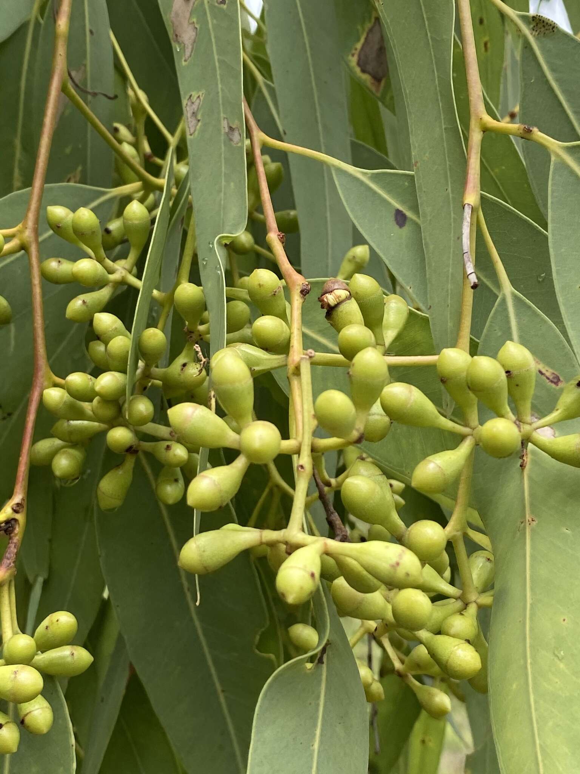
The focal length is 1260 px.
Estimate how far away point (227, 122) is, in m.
0.244
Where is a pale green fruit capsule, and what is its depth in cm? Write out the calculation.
Position in the image: (383, 561)
Endpoints: (332, 542), (421, 576)
Apparent size = √((421 - 332)² + (576 - 542)²) = 95 px
True size ≈ 1.4 cm
Distance from the camera = focal length × true size / apparent size = 1260 × 1.4 / 95 = 18.6 cm
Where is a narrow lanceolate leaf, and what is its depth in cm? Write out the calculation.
Position in the image: (150, 278)
Endpoints: (127, 398), (171, 152)
Apparent size = √((171 - 127)² + (398 - 152)²) = 250 px
True size ≈ 4.5 cm
Distance from the camera = focal length × true size / apparent size = 1260 × 4.5 / 250 = 22.7 cm
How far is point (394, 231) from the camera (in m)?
0.252
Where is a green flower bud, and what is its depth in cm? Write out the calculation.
Position in the image: (413, 408)
Endpoints: (382, 392), (461, 432)
Apparent size = √((461 - 382)² + (432 - 392)²) = 89 px
True size ≈ 1.4 cm
Distance from the camera = focal length × true size / apparent size = 1260 × 1.4 / 89 = 19.8 cm
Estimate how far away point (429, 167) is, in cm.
24.4
